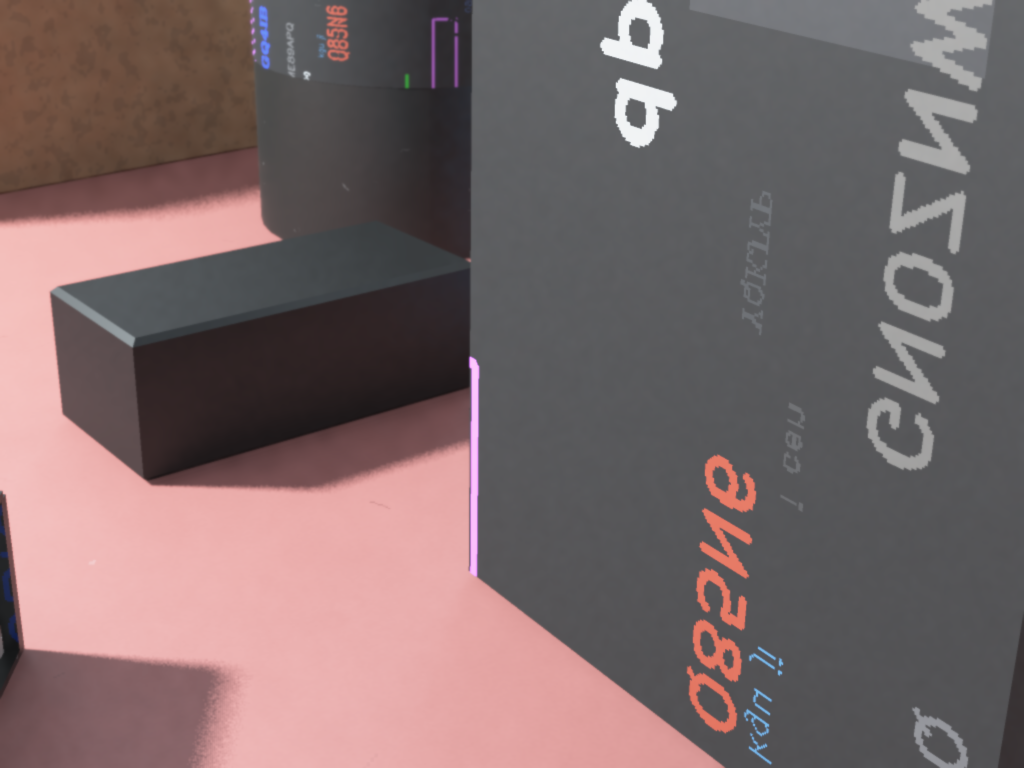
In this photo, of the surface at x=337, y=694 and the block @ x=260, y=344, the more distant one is the block @ x=260, y=344.
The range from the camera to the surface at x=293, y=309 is 26cm.
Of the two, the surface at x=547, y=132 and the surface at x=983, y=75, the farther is the surface at x=547, y=132.
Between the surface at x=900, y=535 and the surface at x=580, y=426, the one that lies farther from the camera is the surface at x=580, y=426.
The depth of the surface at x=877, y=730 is 16cm.
